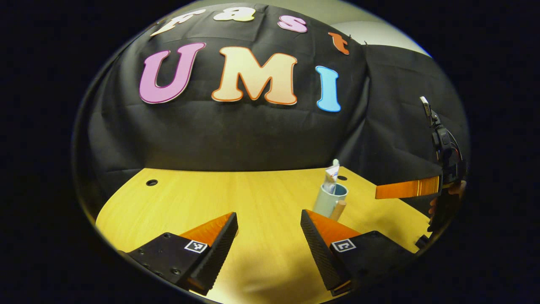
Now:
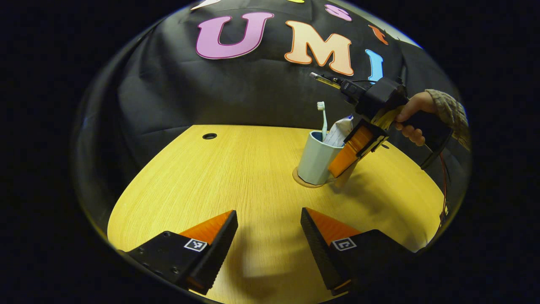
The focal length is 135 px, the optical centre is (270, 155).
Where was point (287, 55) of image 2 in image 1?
[214, 94]
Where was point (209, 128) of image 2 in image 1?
[154, 173]
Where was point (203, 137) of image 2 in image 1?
[147, 183]
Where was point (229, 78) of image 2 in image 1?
[165, 125]
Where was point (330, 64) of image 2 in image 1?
[266, 95]
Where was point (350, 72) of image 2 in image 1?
[292, 101]
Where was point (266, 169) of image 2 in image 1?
[181, 223]
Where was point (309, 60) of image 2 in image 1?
[239, 95]
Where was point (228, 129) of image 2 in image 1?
[169, 176]
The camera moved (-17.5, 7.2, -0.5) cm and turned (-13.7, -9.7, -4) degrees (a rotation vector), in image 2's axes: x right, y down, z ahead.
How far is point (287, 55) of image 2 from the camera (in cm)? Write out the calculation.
Same point in image 1: (214, 94)
Lens distortion: too large to triangulate
Depth ≈ 38.6 cm
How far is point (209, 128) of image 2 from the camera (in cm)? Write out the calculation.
Same point in image 1: (154, 173)
Lens distortion: too large to triangulate
Depth ≈ 50.3 cm
